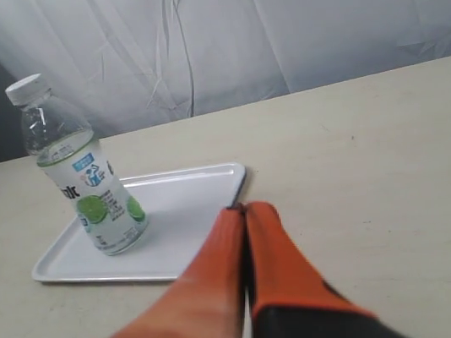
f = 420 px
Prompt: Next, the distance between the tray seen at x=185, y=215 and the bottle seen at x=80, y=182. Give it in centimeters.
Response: 14 cm

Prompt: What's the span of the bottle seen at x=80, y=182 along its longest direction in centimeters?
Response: 23 cm

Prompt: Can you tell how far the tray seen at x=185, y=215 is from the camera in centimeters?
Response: 53 cm

